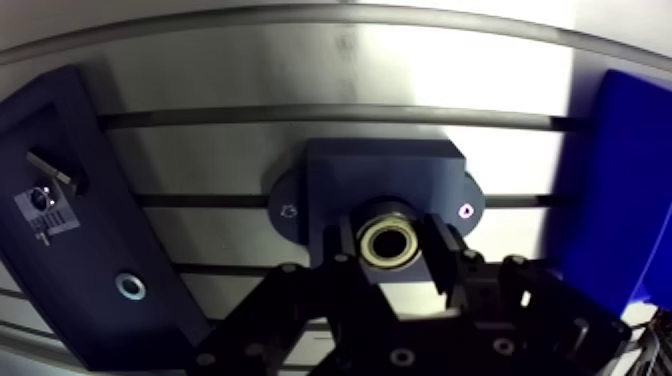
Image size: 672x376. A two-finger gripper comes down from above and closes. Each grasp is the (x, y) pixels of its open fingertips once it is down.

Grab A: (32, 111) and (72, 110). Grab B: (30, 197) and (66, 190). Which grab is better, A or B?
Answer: B

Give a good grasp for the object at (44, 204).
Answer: [[29, 189], [64, 192]]

